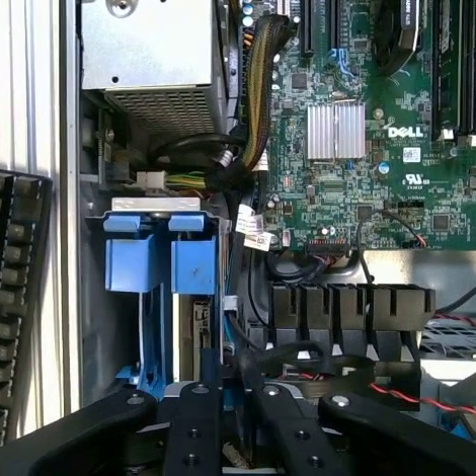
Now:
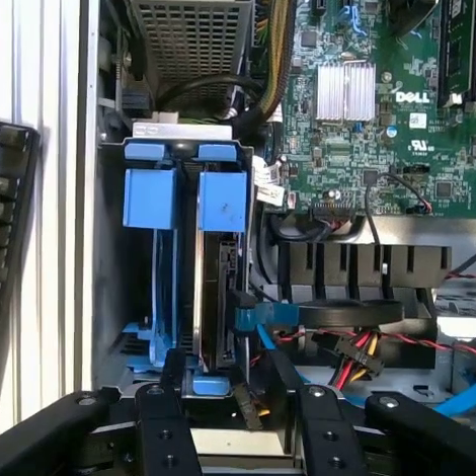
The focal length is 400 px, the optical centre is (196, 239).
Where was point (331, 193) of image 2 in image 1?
[325, 231]
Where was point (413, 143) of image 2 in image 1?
[408, 177]
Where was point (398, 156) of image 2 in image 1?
[393, 191]
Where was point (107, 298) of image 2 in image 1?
[102, 346]
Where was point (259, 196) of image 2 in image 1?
[247, 243]
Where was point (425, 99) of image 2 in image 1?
[419, 133]
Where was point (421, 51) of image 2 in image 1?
[413, 85]
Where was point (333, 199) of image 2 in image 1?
[328, 235]
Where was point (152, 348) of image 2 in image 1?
hidden
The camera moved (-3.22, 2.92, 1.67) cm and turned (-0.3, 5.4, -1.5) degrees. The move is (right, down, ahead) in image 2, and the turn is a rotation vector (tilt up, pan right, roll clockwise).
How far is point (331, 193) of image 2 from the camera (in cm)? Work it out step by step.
In image 1: (325, 231)
Lens distortion: small
Corrected for the turn = (325, 231) rotated by (0.3, -5.4, 1.5) degrees = (285, 232)
Shift in x = 285 - 331 = -46 px
Pixels from centre = 285 - 196 = 89 px
Depth = (focal length * move right - pixels from centre * move ahead) / shift = (400 * (-3.22) - 89 * 1.67) / (-46) = (-1288 - 148.63) / (-46) = -1436.63 / (-46) = 31.2 cm
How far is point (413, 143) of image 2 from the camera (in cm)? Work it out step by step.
In image 1: (408, 177)
Lens distortion: small
Corrected for the turn = (408, 177) rotated by (0.3, -5.4, 1.5) degrees = (364, 182)
Shift in x = 364 - 413 = -49 px
Pixels from centre = 364 - 196 = 168 px
Depth = (focal length * move right - pixels from centre * move ahead) / shift = (400 * (-3.22) - 168 * 1.67) / (-49) = (-1288 - 280.56) / (-49) = -1568.56 / (-49) = 32.0 cm
